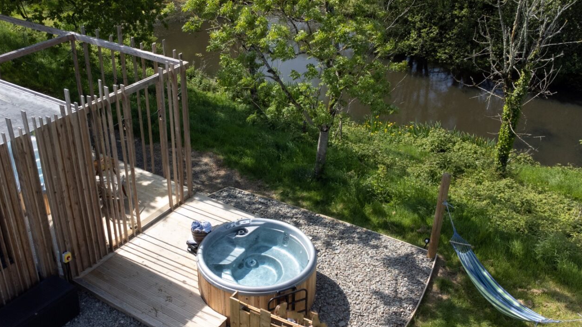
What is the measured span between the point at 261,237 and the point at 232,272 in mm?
868

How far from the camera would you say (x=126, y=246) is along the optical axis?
7923mm

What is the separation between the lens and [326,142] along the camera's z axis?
10.2 metres

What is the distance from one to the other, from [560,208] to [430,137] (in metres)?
4.14

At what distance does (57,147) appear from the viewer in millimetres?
6383

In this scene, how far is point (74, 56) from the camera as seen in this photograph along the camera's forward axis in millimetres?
9608

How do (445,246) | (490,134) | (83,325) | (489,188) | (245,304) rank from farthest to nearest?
1. (490,134)
2. (489,188)
3. (445,246)
4. (83,325)
5. (245,304)

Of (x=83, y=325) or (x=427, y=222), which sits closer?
(x=83, y=325)

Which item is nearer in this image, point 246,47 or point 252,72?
point 246,47

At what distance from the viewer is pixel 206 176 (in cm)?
1047

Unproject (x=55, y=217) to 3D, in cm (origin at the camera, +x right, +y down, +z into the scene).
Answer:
(-298, 68, 666)

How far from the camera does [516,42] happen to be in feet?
43.7

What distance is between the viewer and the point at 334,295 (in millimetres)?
7421

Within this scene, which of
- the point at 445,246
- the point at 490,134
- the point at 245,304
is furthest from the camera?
the point at 490,134

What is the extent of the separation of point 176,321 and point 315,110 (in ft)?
14.7

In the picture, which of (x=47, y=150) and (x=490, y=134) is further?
(x=490, y=134)

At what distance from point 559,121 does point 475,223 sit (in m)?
11.3

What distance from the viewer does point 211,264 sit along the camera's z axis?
7332 mm

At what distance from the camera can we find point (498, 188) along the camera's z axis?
37.1 feet

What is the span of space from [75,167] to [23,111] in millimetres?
1101

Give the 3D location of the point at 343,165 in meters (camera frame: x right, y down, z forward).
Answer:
(1.11, 0.05, 11.18)

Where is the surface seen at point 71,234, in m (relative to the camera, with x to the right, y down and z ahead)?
(-2.90, 0.93, 6.96)

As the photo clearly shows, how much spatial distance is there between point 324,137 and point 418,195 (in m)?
2.11
